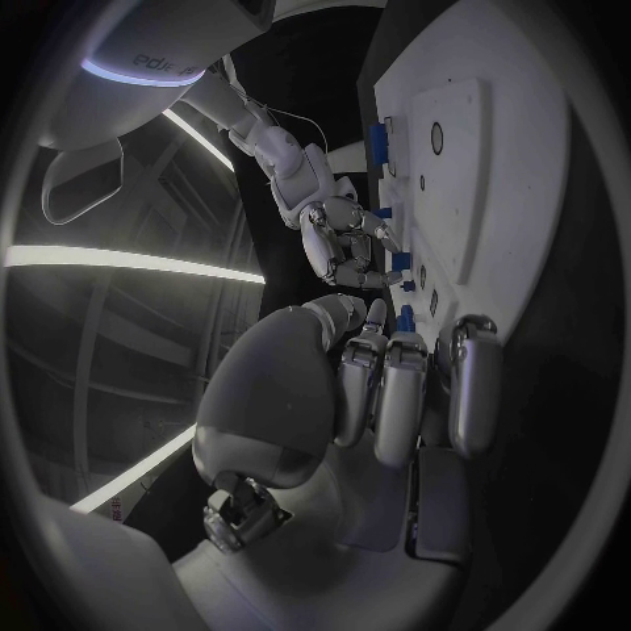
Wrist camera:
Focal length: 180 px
Which is closer to the camera if you compare the point at (x=446, y=218) and the point at (x=166, y=201)?
=> the point at (x=446, y=218)
The point at (x=389, y=121) is how far from the point at (x=464, y=241)?
=> 17 cm
Distance of the point at (x=425, y=136) from the lens?
=> 11 cm
The point at (x=389, y=121) — depth?
=> 16 cm
What depth would a depth sensor at the camera report for the point at (x=446, y=140)?
=> 8 cm
